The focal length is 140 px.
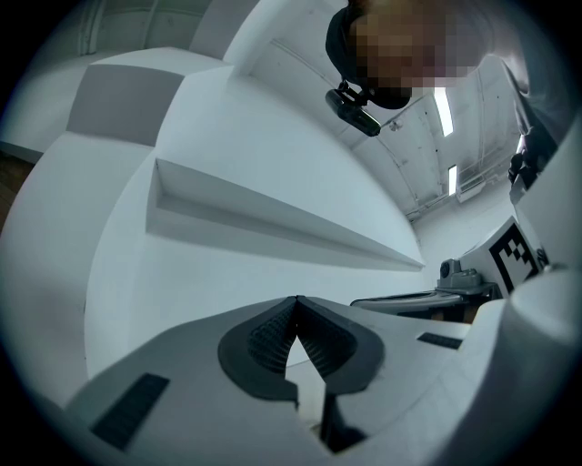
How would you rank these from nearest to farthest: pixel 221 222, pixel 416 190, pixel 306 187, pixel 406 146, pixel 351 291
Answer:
pixel 221 222, pixel 306 187, pixel 351 291, pixel 406 146, pixel 416 190

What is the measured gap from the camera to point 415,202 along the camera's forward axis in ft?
9.480

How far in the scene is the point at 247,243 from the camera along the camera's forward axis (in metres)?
0.435

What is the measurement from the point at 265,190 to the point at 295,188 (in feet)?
0.366

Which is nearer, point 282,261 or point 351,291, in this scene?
point 282,261

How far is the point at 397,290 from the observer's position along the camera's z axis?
107.5 centimetres

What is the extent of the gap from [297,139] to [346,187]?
375 mm

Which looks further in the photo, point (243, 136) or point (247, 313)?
point (243, 136)

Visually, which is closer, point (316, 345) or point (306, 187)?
point (316, 345)

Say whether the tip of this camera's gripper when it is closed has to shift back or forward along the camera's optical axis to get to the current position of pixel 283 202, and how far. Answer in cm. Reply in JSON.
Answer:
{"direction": "forward", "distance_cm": 29.9}

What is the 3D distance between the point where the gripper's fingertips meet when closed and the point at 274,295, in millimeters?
351

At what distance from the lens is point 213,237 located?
37.5 centimetres

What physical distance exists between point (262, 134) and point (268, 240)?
402 mm

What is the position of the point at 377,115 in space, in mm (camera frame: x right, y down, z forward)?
(1114, -1525, 1295)

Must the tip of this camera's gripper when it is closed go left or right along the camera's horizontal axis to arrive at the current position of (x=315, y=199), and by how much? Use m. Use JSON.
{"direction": "right", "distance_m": 0.074}

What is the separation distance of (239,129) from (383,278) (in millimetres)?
1303

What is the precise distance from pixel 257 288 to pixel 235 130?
1.685 feet

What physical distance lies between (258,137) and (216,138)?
0.161m

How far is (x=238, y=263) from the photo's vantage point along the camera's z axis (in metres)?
0.393

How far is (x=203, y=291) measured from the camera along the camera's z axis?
0.306m

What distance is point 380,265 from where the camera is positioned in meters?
1.009

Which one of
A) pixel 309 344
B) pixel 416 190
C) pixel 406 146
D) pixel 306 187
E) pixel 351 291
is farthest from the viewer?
pixel 416 190

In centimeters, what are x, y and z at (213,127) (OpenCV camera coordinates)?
(-23.6, -31.1, 31.9)

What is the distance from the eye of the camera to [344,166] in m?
0.892

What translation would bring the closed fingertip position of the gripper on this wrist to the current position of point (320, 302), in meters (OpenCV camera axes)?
(0.013, 0.000, -0.014)

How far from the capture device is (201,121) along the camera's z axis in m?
0.295

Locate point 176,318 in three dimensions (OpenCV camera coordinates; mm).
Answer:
(-280, 209, 241)
